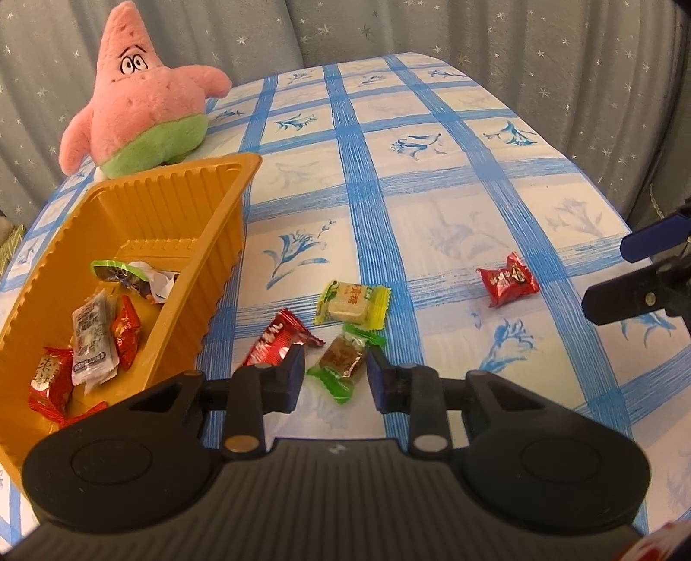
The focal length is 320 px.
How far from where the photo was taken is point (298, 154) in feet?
1.057

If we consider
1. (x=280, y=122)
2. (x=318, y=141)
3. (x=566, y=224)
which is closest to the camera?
(x=566, y=224)

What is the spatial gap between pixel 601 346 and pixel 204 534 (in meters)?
0.217

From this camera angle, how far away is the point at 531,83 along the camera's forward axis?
0.631 m

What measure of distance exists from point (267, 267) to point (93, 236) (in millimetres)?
198

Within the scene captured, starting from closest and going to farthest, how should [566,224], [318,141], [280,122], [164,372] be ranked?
[164,372]
[566,224]
[318,141]
[280,122]

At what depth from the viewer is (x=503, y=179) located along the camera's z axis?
0.251 m

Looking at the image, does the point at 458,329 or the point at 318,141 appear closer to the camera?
the point at 458,329

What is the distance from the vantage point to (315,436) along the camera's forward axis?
155 millimetres

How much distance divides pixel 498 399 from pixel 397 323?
0.113 meters

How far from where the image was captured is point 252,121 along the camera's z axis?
409mm

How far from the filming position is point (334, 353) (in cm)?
17.1

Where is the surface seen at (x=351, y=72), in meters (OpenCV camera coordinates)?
(0.025, -0.352, 0.486)

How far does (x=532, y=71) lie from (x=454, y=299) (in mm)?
812

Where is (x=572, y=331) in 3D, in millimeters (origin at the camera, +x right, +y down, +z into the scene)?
(146, 36, 159)

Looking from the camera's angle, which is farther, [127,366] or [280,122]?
[280,122]

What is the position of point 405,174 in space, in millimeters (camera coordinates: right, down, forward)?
(60, -87, 273)

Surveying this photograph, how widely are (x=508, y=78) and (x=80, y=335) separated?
958mm

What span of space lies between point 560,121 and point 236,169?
90.0cm

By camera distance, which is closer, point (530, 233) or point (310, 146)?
point (530, 233)

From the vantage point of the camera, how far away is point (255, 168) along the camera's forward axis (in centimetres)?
20.9

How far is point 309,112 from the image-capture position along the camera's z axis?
0.390 m

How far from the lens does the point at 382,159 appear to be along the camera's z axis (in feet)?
0.958
